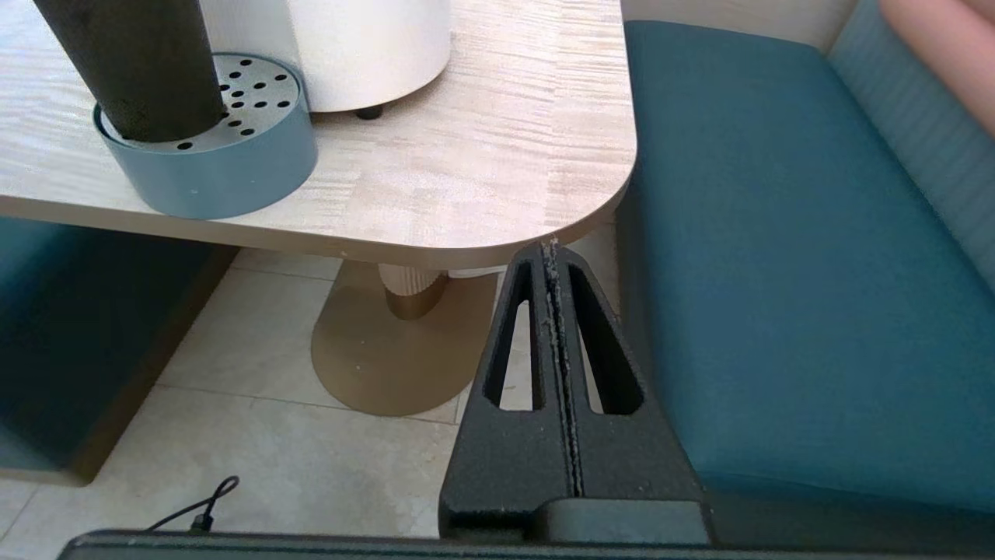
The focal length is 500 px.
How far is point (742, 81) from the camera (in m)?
0.976
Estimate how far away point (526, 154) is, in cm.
35.4
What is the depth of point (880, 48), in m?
1.045
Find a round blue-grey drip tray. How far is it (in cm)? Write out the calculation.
Position in the image: (225, 167)
Edges: (128, 179), (306, 102)
Size in pixels = sqrt((306 - 128)**2 + (179 - 102)**2) = 194 px
True size ~ 11.1 cm
Distance = focal length * true size / size in pixels = 500 * 11.1 / 194 = 28.6 cm
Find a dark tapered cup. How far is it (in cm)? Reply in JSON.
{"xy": [132, 65], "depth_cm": 24.5}
